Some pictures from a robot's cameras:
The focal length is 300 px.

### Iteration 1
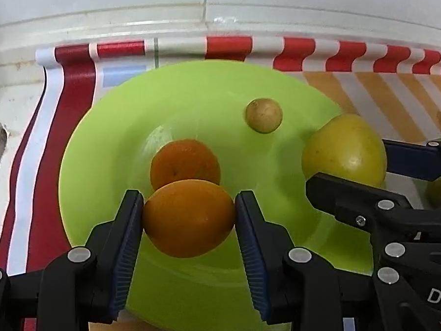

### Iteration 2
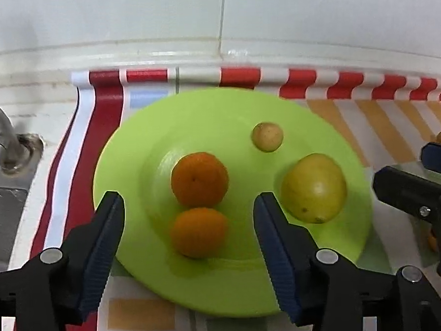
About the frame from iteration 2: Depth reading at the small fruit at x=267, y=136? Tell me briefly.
Somewhere near 25.3 cm.
